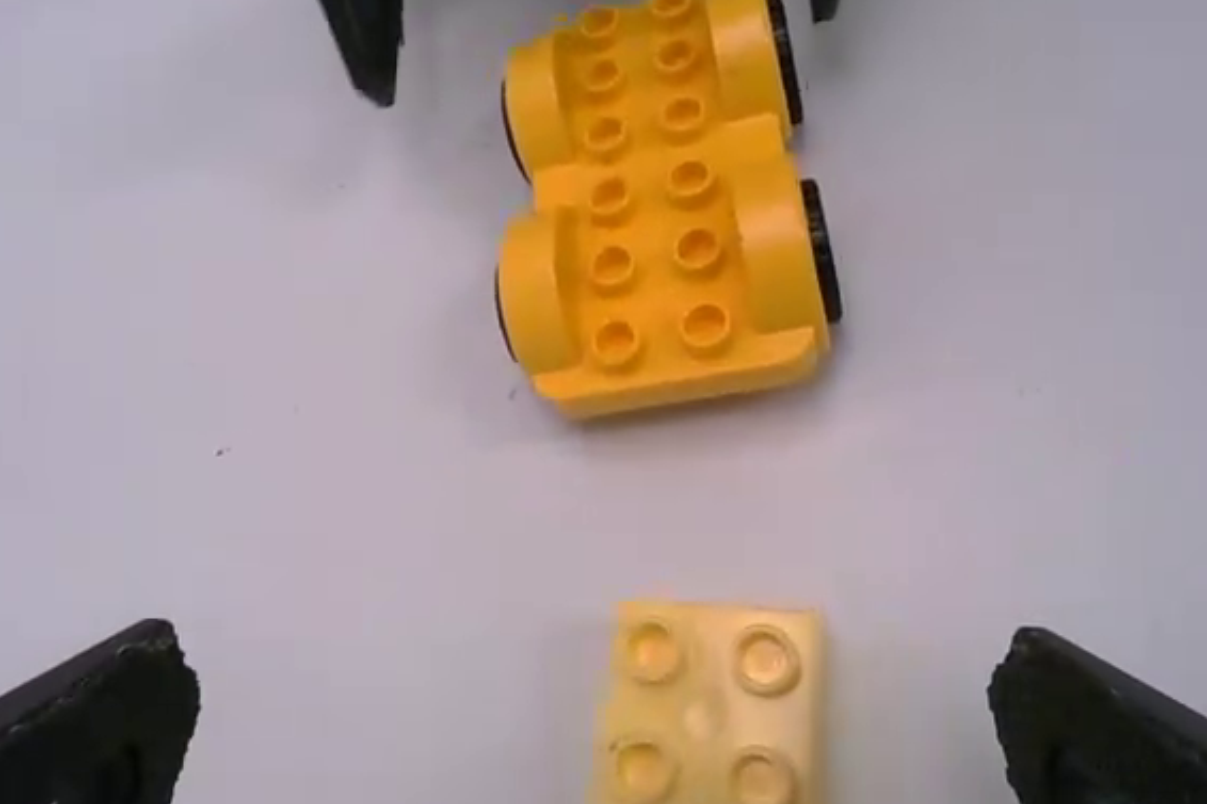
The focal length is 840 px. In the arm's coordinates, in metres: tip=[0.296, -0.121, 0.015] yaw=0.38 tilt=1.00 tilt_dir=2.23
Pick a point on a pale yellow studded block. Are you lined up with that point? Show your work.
Pale yellow studded block: at (706, 770)
Spot straight below the gripper: (675, 700)
Offset right in the image ≈ 0.004 m
Offset up in the image ≈ -0.010 m
Image right, in the arm's axes = (cos(yaw), sin(yaw)) = (cos(0.38), sin(0.38)) = (0.929, 0.371)
Image up, in the arm's axes = (-sin(yaw), cos(yaw)) = (-0.371, 0.929)
Move = offset right × image right + offset up × image up = 0.004 × (0.929, 0.371) + (-0.010) × (-0.371, 0.929) = (0.007, -0.008) m
New position = tip + move = (0.296, -0.121) + (0.007, -0.008) = (0.303, -0.129) m
Length of the move = √(0.007² + (-0.008)²) = 0.011 m
Lined up (within 0.02 m)? 0.011 < 0.02, so yes
